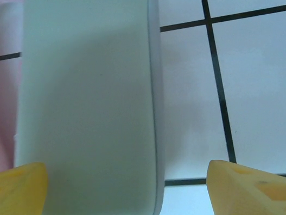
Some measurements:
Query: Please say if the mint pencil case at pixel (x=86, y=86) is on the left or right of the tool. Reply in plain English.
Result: The side of the gripper that the mint pencil case at pixel (x=86, y=86) is on is the left.
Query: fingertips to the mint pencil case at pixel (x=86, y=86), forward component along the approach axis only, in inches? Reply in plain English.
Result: The approach-axis offset between the TCP and the mint pencil case at pixel (x=86, y=86) is 1.1 in.
